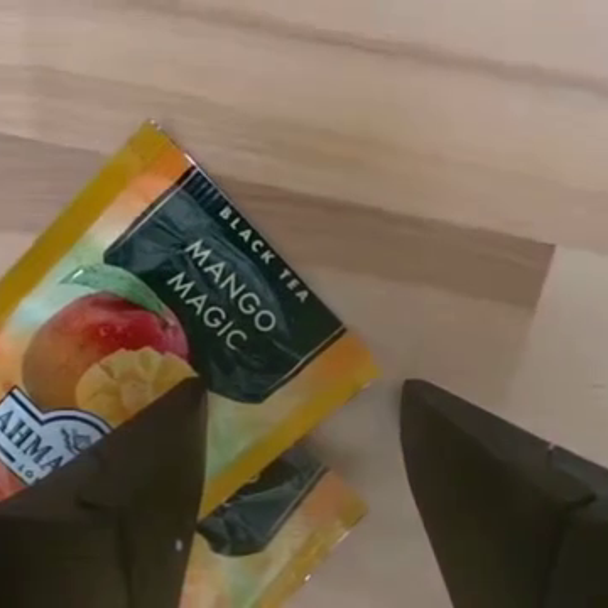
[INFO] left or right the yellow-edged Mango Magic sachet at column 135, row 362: Left
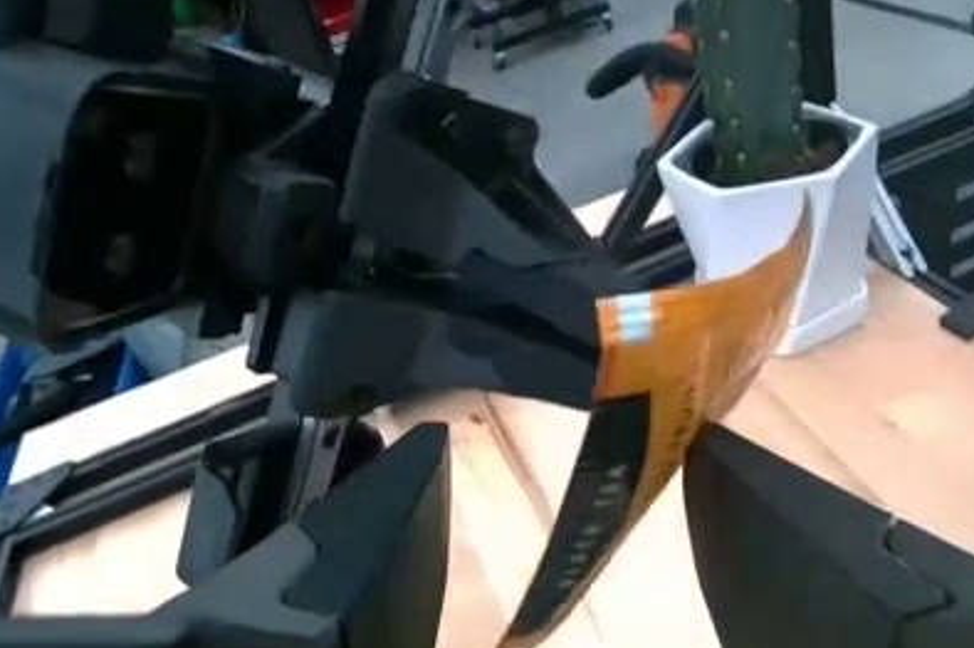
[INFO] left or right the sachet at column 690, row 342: Right
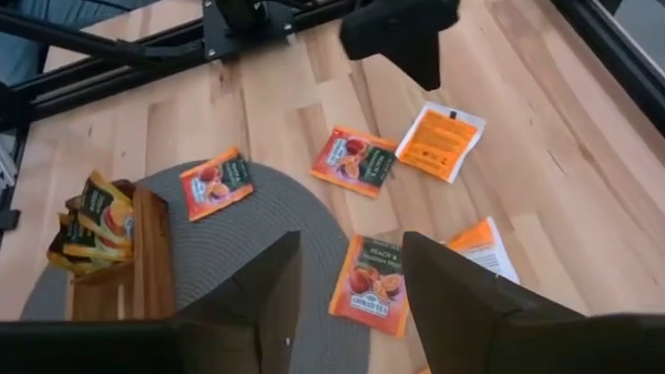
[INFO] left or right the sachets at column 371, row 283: Right
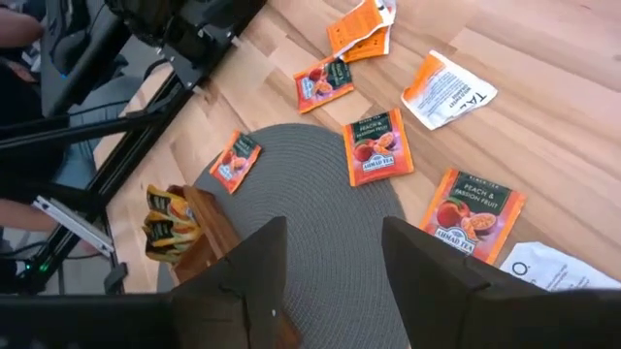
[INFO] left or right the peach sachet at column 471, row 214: Right
